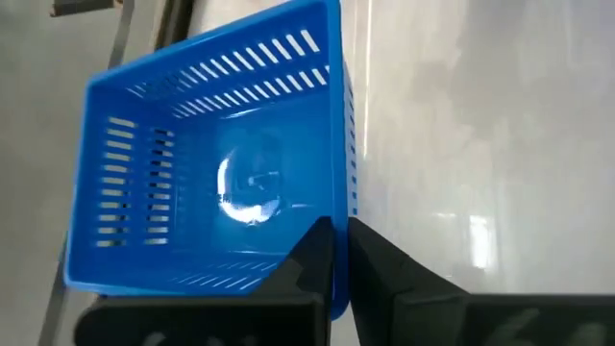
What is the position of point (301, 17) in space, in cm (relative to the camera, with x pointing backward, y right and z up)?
(-13.4, -0.4, 6.9)

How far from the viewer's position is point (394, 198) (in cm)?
20.8

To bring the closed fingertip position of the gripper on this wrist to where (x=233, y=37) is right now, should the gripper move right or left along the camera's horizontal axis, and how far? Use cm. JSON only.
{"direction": "left", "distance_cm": 4.6}

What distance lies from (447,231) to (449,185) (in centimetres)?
2.9

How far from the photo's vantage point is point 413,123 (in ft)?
0.728

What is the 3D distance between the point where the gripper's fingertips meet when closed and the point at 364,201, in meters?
0.108

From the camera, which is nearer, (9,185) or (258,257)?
(258,257)

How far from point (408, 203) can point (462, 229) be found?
3.5 centimetres

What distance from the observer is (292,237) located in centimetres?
17.3

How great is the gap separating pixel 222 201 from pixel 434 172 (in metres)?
0.140

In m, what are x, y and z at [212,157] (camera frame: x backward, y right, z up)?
(-0.206, -0.065, 0.013)

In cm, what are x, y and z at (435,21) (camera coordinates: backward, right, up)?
(-24.4, 9.9, 12.3)

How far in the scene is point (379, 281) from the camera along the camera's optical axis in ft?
0.214

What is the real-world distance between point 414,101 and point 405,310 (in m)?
0.200

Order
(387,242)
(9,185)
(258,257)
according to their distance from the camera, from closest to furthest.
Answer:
(387,242) < (258,257) < (9,185)

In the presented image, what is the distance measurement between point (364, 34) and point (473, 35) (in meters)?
0.083

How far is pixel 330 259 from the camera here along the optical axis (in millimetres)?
73

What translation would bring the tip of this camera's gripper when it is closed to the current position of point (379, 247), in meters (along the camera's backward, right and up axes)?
(0.031, 0.007, 0.001)

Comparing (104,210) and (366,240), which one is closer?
(366,240)

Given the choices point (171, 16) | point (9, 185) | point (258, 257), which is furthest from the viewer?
point (9, 185)

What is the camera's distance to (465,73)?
0.223 m

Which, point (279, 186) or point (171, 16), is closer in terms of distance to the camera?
point (279, 186)

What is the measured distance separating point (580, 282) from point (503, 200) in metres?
0.055

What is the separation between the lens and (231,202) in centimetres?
19.4

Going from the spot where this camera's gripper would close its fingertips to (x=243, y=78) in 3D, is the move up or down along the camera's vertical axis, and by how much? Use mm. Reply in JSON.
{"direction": "up", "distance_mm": 74}

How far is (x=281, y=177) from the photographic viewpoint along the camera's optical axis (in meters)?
0.184

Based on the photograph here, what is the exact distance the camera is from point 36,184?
1.149 m
